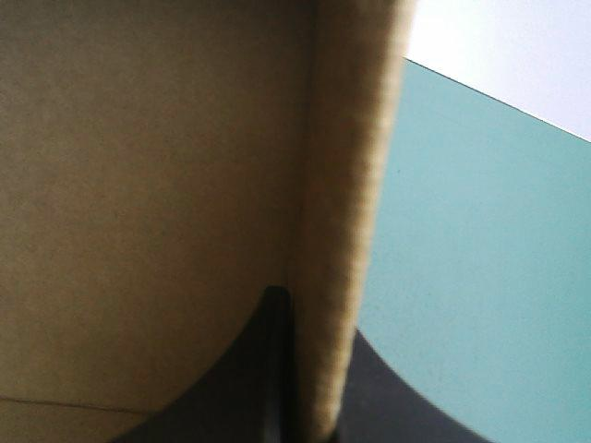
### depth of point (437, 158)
Its depth is about 478 millimeters.

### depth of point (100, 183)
Its depth is about 148 millimeters.

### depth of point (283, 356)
Its depth is about 92 millimeters.

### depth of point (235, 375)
Its depth is about 78 millimeters.

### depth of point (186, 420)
Its depth is about 64 millimeters.

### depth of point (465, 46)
Its depth is about 536 millimeters.

